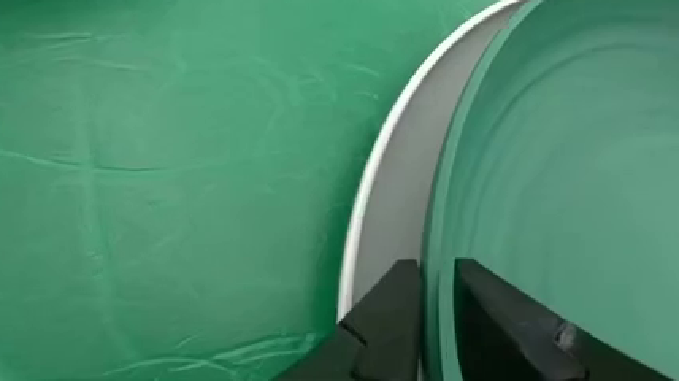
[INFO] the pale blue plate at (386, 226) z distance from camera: 14.0 cm
